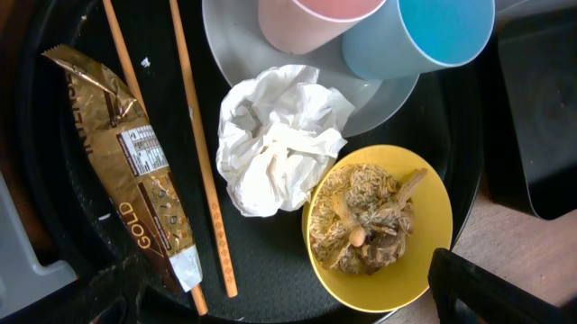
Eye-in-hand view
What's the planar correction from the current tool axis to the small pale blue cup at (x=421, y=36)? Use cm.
Right by 9.3 centimeters / up by 6.2 centimeters
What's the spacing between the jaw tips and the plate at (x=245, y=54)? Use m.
About 0.176 meters
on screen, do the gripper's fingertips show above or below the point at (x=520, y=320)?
Above
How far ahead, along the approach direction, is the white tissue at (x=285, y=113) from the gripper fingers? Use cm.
About 10.7 centimeters
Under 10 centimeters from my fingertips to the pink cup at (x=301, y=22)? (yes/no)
No
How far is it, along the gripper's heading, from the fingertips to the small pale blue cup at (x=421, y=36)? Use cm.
About 15.1 centimeters
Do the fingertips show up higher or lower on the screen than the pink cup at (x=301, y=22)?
Lower
